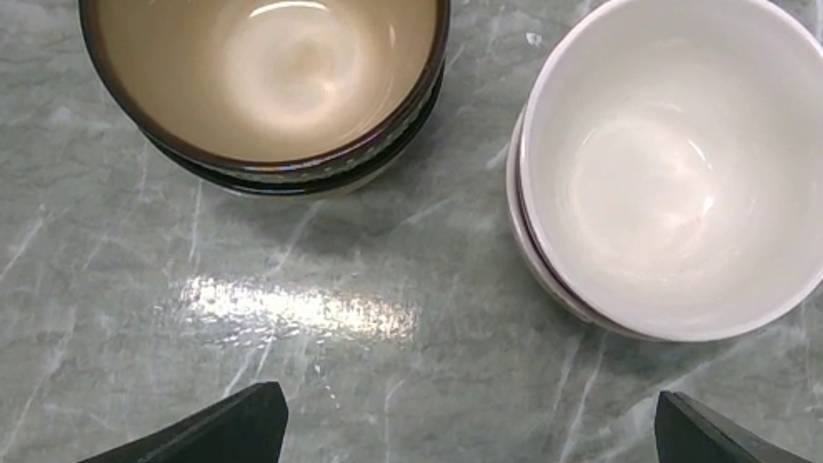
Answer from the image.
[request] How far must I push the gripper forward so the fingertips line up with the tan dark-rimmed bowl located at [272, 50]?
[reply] 15.6 centimetres
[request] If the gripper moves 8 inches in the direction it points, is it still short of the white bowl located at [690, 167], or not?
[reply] no
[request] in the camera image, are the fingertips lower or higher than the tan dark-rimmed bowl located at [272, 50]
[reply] lower
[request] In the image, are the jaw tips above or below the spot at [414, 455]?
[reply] above
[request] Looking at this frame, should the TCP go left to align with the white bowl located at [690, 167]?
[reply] no
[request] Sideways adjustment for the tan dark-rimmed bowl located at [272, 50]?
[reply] left: 8.1 centimetres
